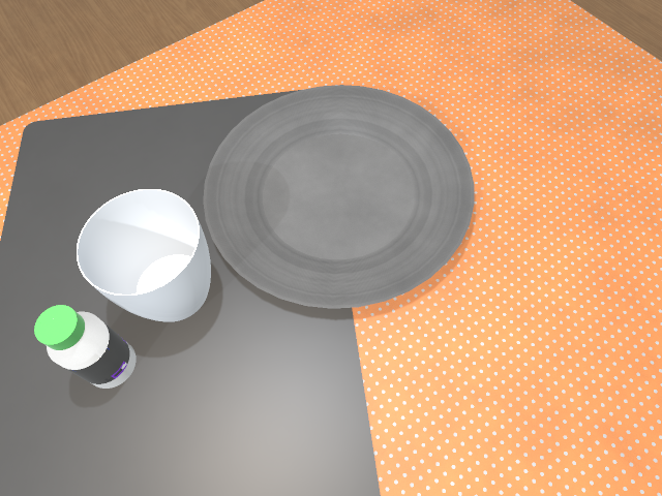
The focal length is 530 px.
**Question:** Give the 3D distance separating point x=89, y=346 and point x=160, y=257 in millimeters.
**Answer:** around 128 mm

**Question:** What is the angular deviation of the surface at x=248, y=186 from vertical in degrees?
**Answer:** around 73°

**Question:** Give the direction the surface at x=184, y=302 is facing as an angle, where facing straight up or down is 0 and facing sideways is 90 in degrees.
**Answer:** around 82°

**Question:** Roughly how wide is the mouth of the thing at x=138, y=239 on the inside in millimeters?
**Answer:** around 93 mm

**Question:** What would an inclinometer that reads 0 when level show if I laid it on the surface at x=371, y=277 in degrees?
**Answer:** around 17°

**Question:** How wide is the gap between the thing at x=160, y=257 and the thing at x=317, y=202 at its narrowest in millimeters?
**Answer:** around 14 mm

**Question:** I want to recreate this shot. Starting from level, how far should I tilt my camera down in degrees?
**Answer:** around 61°

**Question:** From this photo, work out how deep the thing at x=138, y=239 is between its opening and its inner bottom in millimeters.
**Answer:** around 88 mm

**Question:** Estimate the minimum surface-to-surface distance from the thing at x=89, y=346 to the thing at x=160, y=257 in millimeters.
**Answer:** around 15 mm

